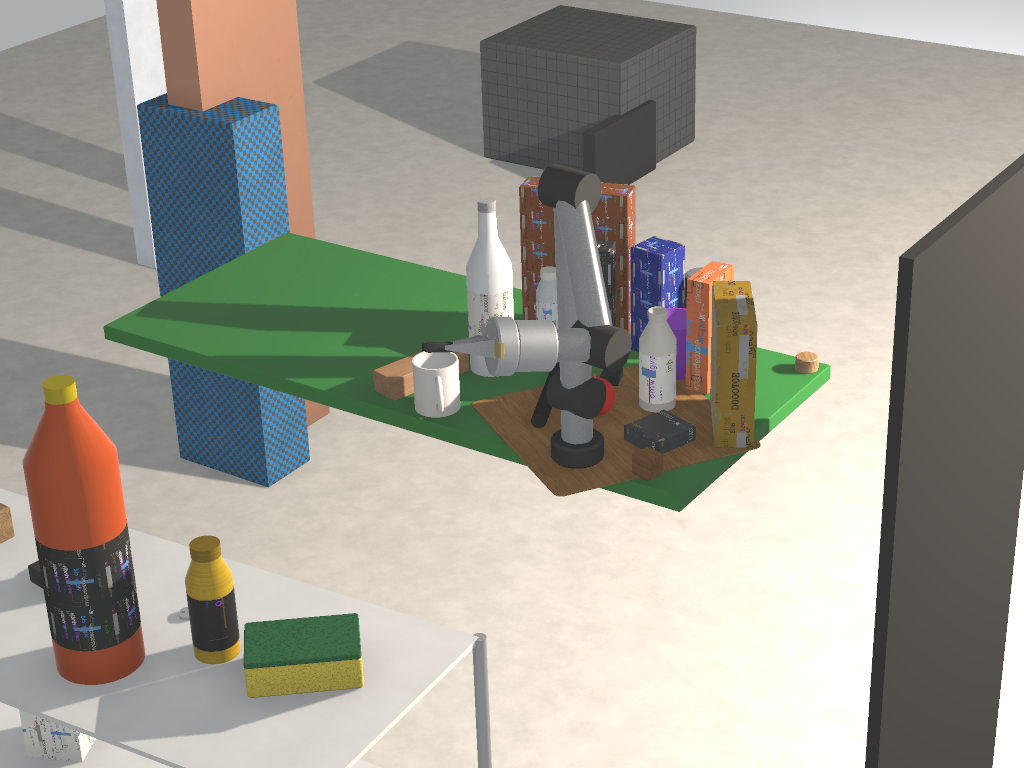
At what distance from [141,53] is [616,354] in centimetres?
304.8

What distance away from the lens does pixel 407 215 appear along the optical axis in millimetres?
5875

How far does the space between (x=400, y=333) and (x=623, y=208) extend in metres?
0.460

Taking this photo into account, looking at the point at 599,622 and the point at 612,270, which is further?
the point at 599,622

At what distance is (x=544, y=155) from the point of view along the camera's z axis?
617.4 cm

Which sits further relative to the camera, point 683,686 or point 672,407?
point 683,686

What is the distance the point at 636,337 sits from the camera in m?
3.232

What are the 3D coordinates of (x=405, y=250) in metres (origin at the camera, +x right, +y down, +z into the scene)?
(-0.315, -0.395, 5.625)

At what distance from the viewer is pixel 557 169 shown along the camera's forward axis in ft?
8.862

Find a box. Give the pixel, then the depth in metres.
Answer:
(733,364), 2.861 metres

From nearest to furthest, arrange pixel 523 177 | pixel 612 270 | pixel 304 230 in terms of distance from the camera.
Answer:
pixel 612 270, pixel 304 230, pixel 523 177

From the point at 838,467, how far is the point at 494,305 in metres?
1.527

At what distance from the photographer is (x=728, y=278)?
305.7 cm

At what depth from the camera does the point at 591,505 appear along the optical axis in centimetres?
426.5

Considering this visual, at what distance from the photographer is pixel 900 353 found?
97.69 inches

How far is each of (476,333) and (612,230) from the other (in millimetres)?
295

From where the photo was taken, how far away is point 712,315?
9.774 ft

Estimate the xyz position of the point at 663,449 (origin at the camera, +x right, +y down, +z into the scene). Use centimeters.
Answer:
(23.2, 10.0, 291.2)
